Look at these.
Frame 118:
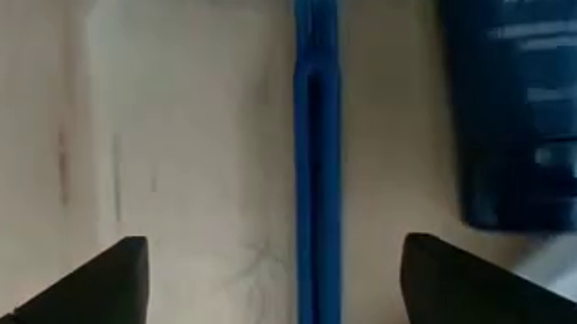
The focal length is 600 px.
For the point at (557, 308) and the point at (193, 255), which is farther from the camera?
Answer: My answer is the point at (193, 255).
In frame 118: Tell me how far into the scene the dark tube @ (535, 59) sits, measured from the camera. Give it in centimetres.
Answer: 12.0 cm from the camera.
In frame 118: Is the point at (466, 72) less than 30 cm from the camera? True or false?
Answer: true
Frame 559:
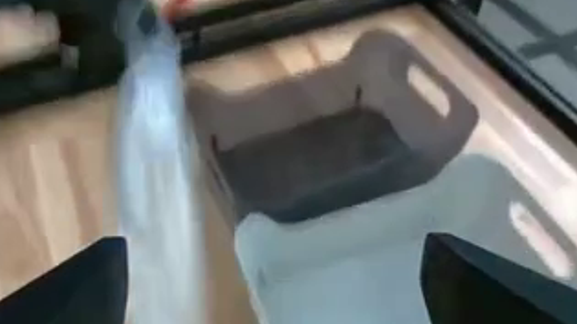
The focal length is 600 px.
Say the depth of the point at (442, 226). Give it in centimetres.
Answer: 46.6 cm or so.
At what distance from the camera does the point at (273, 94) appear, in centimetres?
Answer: Approximately 55.5 cm.
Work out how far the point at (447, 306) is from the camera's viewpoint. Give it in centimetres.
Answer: Somewhere near 9.9 cm.
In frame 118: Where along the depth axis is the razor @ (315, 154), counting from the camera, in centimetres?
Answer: 13.2 cm.
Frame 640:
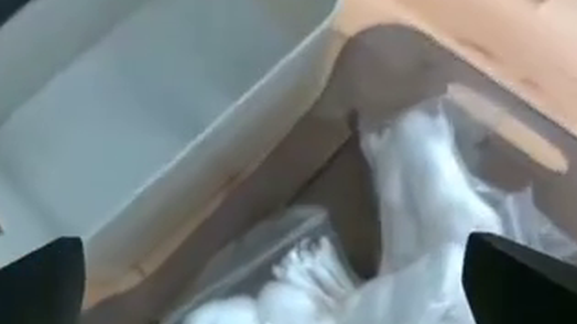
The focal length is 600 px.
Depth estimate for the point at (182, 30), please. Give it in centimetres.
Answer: I'd estimate 35.3 cm.
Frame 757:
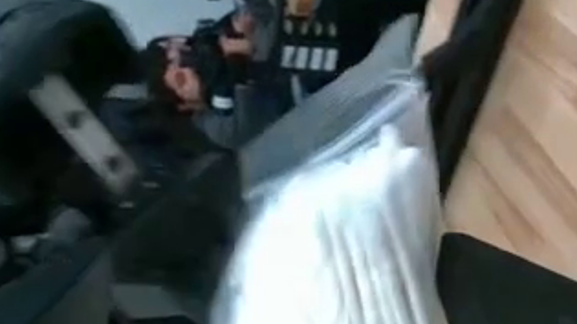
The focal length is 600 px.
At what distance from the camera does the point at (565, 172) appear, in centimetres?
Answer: About 46.3 cm from the camera.
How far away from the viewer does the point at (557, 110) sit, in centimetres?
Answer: The camera is 47.7 cm from the point at (557, 110).
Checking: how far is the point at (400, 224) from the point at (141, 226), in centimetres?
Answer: Somewhere around 9.6 cm.
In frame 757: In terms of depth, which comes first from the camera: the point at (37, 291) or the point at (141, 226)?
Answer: Closer: the point at (37, 291)
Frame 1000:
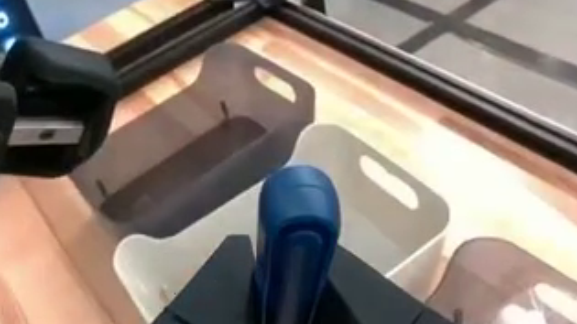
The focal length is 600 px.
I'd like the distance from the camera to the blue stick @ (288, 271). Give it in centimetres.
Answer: It's roughly 7.9 cm from the lens.
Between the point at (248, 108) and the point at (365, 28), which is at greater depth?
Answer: the point at (365, 28)
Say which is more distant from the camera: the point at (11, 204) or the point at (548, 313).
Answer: That would be the point at (11, 204).
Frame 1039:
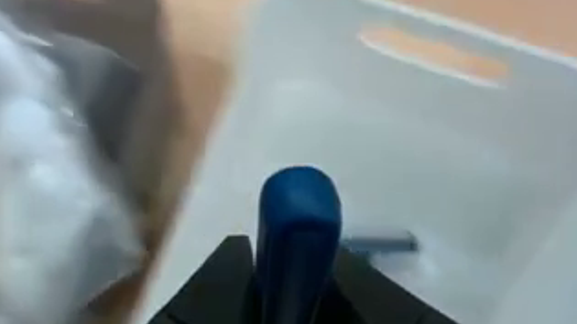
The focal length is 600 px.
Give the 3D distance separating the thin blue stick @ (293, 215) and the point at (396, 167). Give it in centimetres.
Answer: Best guess: 21.0 cm.
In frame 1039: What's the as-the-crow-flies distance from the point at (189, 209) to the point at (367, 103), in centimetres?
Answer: Estimated: 10.1 cm.
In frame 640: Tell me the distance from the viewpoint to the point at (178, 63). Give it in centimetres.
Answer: Estimated at 34.7 cm.
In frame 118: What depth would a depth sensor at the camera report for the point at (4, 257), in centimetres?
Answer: It's 13.4 cm away.
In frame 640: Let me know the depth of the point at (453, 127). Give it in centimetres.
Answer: 25.6 cm from the camera.
